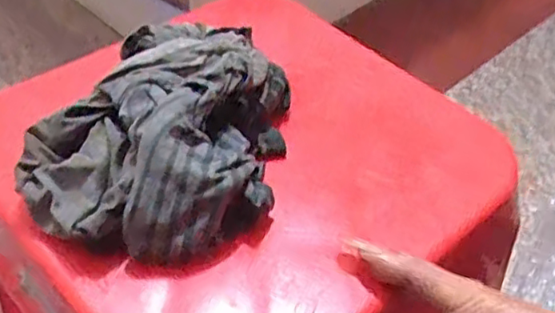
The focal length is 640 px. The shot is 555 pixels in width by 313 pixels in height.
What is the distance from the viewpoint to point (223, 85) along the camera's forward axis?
0.397 metres

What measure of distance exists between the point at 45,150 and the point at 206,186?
0.101m

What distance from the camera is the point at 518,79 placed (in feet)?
4.017

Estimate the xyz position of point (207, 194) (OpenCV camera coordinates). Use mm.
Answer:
(-39, 21, 352)

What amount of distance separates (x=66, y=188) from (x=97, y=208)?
0.024 meters

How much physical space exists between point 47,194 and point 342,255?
0.566ft

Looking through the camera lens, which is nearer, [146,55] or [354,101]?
[146,55]

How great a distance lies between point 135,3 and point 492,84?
0.703m

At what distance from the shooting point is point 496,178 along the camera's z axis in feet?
1.361

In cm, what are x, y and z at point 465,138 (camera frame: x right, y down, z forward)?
(13.1, -1.2, 44.2)

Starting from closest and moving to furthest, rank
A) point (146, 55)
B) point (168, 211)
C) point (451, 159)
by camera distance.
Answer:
point (168, 211), point (146, 55), point (451, 159)

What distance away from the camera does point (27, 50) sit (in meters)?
1.193

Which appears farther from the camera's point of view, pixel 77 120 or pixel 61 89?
pixel 61 89

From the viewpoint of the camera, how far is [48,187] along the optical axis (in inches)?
14.25

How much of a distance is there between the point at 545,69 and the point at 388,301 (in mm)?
1051

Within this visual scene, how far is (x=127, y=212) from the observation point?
1.146ft

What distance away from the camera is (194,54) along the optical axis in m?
0.398

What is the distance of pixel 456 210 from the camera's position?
1.309ft

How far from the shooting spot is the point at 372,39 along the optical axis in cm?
209.4

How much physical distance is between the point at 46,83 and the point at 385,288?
0.941 ft

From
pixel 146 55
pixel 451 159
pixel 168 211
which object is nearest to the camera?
pixel 168 211

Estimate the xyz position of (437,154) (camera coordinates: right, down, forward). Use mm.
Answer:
(109, -2, 432)
